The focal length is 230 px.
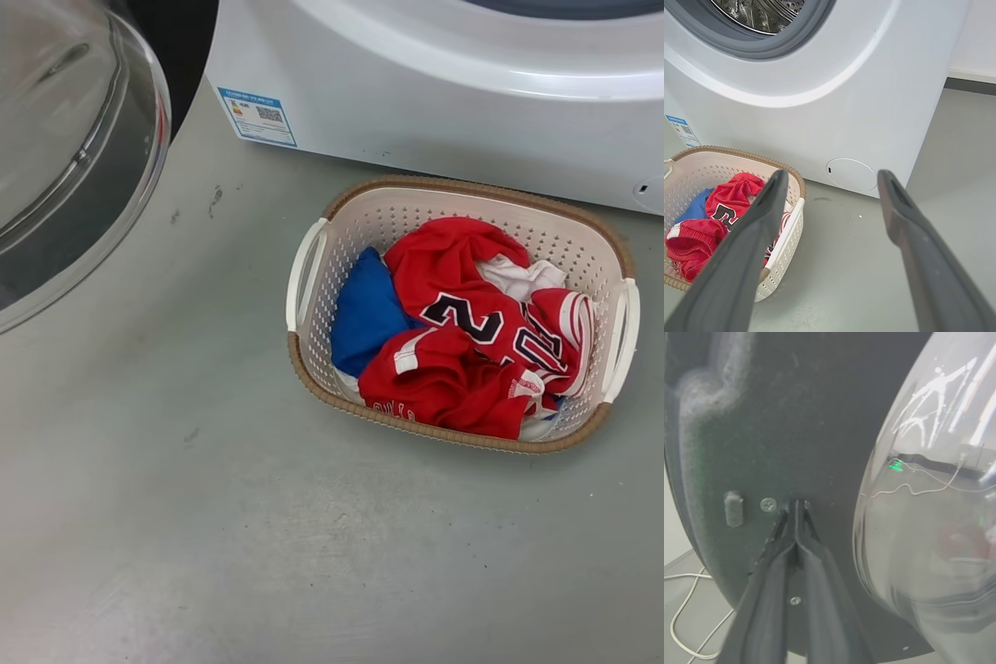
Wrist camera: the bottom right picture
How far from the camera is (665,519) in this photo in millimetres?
690

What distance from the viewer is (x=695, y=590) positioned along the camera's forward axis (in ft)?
2.387

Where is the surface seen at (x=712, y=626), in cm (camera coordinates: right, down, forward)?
(-33.7, 37.0, 61.7)

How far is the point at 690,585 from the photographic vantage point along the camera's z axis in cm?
75.0

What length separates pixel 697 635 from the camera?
59.7 centimetres

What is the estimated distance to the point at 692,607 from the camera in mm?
678

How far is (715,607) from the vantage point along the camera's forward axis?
0.669 metres

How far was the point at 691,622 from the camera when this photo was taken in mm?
633

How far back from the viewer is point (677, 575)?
0.791 meters

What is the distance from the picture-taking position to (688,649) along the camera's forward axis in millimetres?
563
